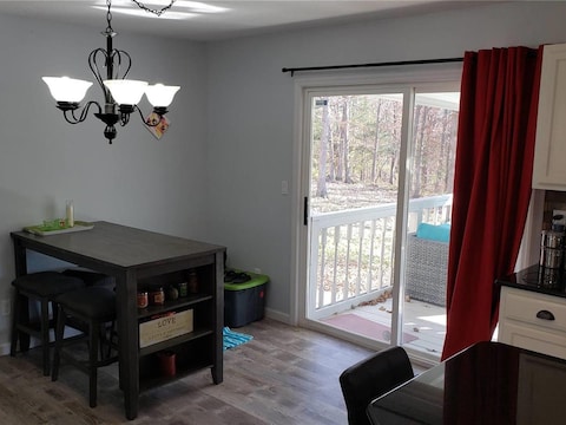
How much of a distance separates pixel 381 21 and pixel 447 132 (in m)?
0.91

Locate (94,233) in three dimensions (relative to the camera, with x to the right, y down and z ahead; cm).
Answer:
(-135, 15, 385)

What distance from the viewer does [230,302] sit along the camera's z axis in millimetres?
4526

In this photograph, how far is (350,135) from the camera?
425cm

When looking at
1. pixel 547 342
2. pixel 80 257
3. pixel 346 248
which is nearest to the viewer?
pixel 547 342

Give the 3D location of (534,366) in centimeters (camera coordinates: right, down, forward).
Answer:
(80, 49, 177)

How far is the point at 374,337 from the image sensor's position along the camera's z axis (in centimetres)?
426

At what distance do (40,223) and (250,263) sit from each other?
182cm

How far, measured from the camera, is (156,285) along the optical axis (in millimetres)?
3274

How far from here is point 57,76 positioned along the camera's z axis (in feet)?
12.9

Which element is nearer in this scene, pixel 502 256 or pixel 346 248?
pixel 502 256

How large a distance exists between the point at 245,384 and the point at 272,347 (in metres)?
0.65

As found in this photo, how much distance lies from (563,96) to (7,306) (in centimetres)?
378

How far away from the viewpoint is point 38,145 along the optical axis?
3884mm

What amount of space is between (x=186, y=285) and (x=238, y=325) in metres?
1.25

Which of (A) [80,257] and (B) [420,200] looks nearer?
(A) [80,257]

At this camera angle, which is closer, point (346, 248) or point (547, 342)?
point (547, 342)

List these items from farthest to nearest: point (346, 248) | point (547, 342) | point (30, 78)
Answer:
point (346, 248)
point (30, 78)
point (547, 342)

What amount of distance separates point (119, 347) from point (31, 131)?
1.80m

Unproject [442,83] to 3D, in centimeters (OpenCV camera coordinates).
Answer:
(105, -85, 361)

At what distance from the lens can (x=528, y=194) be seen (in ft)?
10.2

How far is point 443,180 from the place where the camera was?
374cm

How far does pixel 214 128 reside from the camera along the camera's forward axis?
5042 mm
